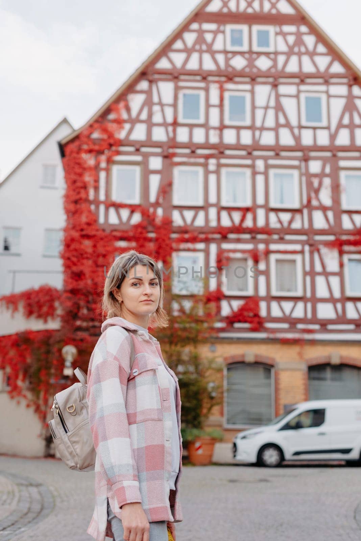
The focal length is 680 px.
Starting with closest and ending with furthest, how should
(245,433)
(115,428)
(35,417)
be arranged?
(115,428), (245,433), (35,417)

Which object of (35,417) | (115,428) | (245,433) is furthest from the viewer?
(35,417)

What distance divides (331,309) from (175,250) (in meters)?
5.01

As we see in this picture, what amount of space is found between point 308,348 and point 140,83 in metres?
9.90

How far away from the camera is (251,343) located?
20.2m

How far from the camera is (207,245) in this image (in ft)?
68.0

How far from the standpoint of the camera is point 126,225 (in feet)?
68.1

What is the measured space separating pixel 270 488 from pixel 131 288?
9350 millimetres

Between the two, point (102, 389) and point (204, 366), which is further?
point (204, 366)

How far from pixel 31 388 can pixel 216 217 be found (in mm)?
7603

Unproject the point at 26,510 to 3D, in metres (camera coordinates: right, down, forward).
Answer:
(-1.94, 3.02, 8.53)

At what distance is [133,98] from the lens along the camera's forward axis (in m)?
21.6

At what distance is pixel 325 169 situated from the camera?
840 inches

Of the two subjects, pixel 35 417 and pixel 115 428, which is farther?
pixel 35 417

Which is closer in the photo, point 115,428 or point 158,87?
point 115,428

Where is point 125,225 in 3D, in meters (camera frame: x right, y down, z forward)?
(-1.67, -1.37, 20.73)

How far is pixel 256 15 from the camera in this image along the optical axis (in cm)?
2236

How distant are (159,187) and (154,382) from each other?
1890 cm

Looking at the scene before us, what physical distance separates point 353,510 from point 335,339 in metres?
12.0

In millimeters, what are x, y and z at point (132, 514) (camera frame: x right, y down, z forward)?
(-157, 799, 2217)

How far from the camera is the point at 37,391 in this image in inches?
786

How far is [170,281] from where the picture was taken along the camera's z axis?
64.2 feet

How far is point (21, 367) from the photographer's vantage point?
66.0 ft
